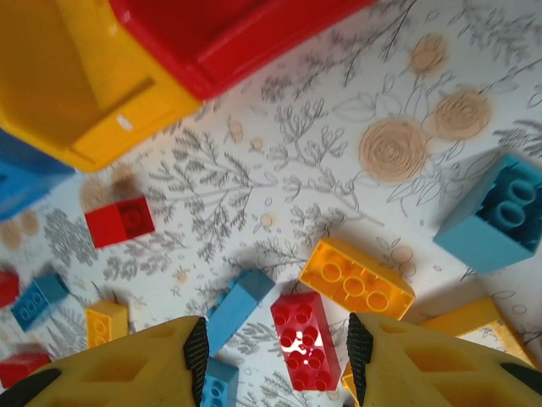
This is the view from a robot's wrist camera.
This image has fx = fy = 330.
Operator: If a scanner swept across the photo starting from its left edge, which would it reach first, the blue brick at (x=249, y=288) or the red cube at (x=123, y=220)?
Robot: The red cube.
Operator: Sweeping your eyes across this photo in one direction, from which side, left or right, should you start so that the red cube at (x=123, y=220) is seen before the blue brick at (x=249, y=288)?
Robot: Left.
